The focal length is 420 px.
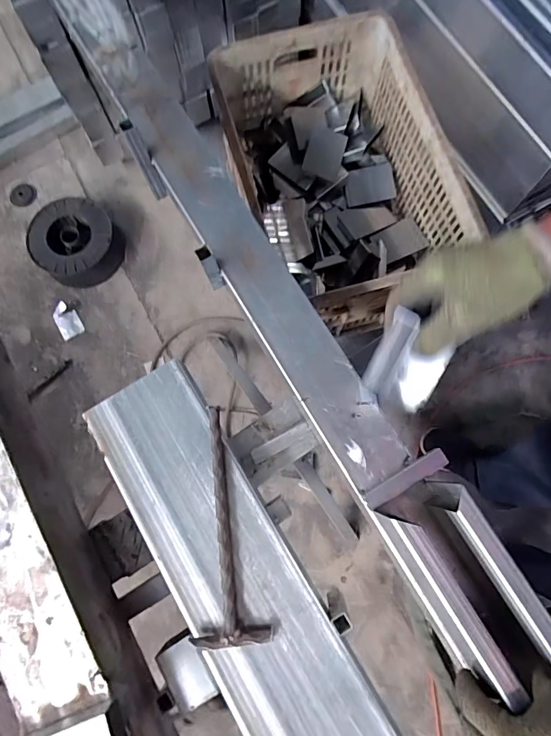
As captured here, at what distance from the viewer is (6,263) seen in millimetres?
1337

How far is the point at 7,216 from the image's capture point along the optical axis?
1340 millimetres

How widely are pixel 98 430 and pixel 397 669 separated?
40.88 inches

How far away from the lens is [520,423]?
46.59 inches

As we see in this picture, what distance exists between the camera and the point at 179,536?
0.522 meters

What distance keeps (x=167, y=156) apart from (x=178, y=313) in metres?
0.732

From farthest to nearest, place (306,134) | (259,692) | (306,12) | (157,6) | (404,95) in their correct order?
1. (306,12)
2. (157,6)
3. (306,134)
4. (404,95)
5. (259,692)

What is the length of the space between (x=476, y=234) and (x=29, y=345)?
1.224 m

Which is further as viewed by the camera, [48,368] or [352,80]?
[48,368]

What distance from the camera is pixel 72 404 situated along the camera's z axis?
123.7cm

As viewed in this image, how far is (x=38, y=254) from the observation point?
4.039 feet

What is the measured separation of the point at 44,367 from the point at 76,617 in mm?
954

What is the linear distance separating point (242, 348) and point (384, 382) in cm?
81.8

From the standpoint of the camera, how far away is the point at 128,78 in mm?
611

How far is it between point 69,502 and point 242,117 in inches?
32.25

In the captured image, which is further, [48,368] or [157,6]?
[48,368]

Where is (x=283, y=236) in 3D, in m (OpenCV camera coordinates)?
(0.017, -0.264, 0.840)

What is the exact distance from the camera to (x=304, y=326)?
536mm

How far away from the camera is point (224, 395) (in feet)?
4.045

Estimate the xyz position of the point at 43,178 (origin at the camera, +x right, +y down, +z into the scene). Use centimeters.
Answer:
(-75.1, -61.1, 135.4)

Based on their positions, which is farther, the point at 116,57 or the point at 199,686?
the point at 116,57

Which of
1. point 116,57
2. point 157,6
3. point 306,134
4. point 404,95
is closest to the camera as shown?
point 116,57

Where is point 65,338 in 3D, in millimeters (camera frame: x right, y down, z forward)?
(-639, -88, 1274)
